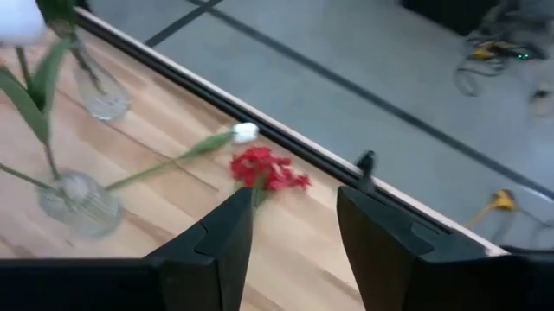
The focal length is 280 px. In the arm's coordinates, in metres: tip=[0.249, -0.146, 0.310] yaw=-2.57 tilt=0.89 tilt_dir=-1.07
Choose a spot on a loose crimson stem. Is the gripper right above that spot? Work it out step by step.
Loose crimson stem: pixel (264, 168)
Spot straight below the gripper: (263, 282)
Error right in the image: about -0.004 m
Error up in the image: about 0.154 m
Image right, in the arm's axes = (cos(yaw), sin(yaw)) = (cos(-2.57), sin(-2.57)) = (-0.841, -0.541)
Image up, in the arm's axes = (-sin(yaw), cos(yaw)) = (0.541, -0.841)
Move = error right * image right + error up * image up = -0.004 * (-0.841, -0.541) + 0.154 * (0.541, -0.841) = (0.087, -0.127) m
Goal = tip + move = (0.249, -0.146) + (0.087, -0.127) = (0.336, -0.273) m
Length of the move = sqrt(0.087^2 + (-0.127)^2) = 0.154 m
Lined up (within 0.02 m)? 0.154 >= 0.02, so no
